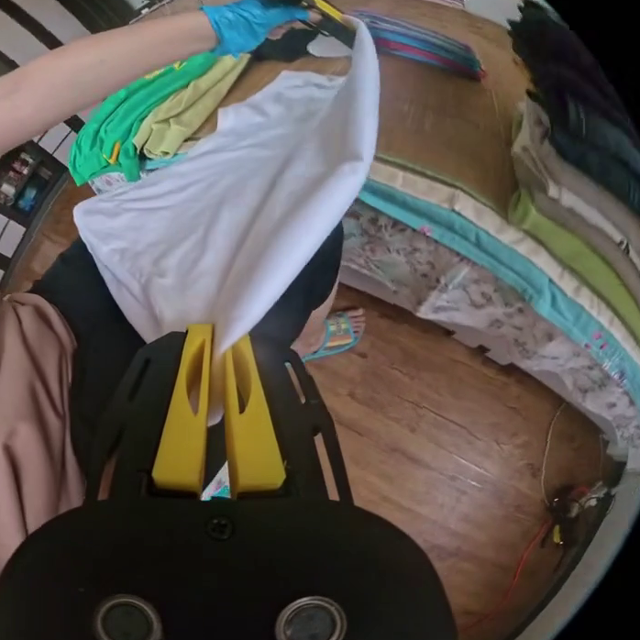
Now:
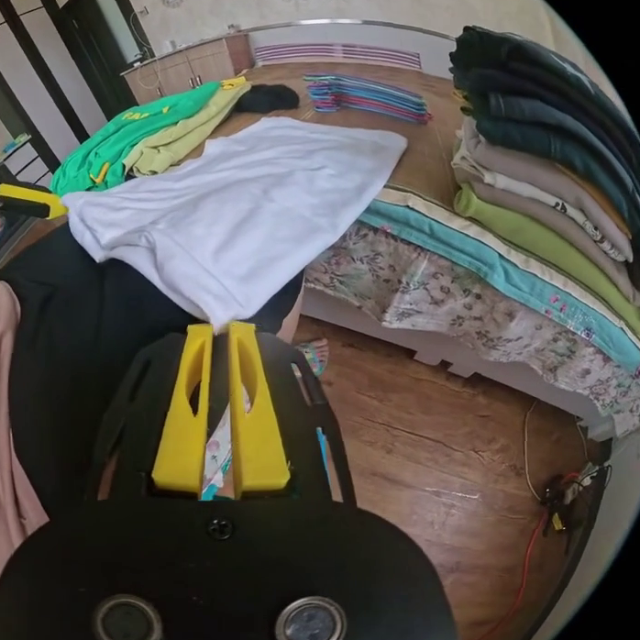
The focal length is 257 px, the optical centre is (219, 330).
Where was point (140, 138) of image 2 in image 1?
[150, 110]
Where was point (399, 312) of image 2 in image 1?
[435, 306]
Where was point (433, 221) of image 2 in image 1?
[480, 230]
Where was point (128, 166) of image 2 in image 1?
[139, 146]
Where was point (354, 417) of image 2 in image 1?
[383, 392]
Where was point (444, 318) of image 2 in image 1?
[482, 319]
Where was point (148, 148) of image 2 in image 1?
[158, 122]
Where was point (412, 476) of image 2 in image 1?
[431, 457]
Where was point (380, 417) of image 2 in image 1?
[409, 395]
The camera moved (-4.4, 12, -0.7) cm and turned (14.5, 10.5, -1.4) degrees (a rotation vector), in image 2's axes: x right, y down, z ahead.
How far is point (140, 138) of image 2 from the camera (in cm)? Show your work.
Match in image 1: (150, 110)
Lens distortion: too large to triangulate
Estimated depth ≈ 59.5 cm
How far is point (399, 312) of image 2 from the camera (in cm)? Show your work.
Match in image 1: (435, 306)
Lens distortion: too large to triangulate
Estimated depth ≈ 50.1 cm
